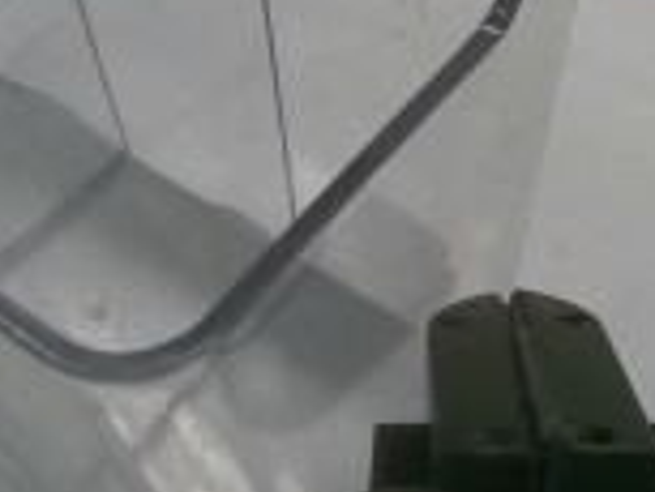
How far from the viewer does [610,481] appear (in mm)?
73

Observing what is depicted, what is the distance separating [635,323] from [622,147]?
0.134 ft

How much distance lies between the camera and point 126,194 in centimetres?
18.5

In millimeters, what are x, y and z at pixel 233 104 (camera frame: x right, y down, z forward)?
(-19, -29, 197)

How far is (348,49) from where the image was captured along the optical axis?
8.05 inches

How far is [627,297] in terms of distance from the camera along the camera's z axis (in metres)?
0.160

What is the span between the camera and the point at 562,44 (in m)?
0.193

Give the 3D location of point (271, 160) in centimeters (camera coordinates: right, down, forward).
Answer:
(-1.0, -1.7, 18.8)

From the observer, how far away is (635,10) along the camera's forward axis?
204mm

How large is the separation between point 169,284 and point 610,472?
4.38 inches

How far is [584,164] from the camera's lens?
17.8 centimetres

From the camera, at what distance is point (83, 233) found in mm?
179

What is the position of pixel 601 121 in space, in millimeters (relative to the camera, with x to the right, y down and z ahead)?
(55, -25, 185)

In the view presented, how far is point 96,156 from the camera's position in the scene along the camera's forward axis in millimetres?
190
